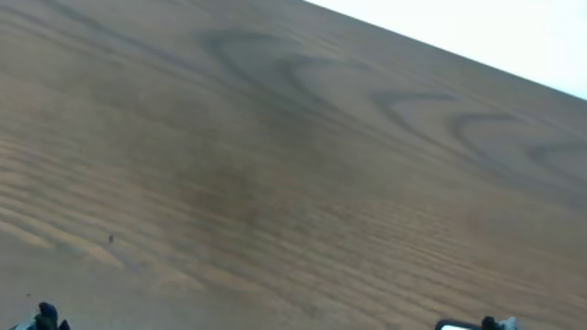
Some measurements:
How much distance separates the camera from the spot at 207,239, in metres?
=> 0.422
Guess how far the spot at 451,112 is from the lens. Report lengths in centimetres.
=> 55.5
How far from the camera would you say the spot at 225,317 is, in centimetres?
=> 39.8
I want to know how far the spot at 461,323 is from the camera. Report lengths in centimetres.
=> 45.2
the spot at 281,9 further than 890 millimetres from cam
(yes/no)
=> No.
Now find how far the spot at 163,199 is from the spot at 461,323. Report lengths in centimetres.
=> 30.7
